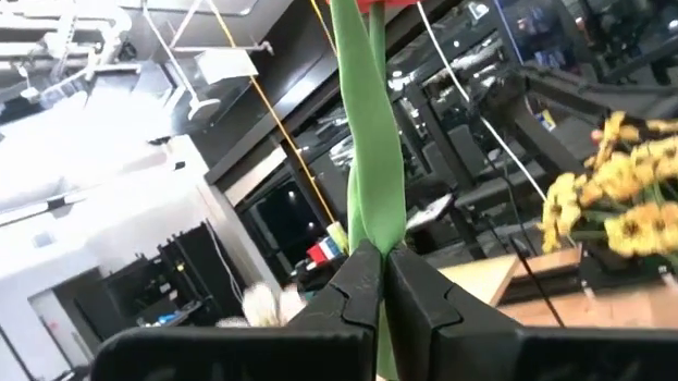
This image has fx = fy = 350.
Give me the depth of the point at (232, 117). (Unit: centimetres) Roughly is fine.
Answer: 417 cm.
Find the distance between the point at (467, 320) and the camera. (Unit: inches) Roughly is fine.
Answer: 2 in.
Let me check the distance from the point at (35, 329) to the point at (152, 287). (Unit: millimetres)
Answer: 1227 mm.
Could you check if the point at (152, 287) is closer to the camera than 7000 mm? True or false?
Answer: True.
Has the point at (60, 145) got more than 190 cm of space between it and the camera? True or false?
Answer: True.
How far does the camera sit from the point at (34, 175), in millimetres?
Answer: 3292 mm.
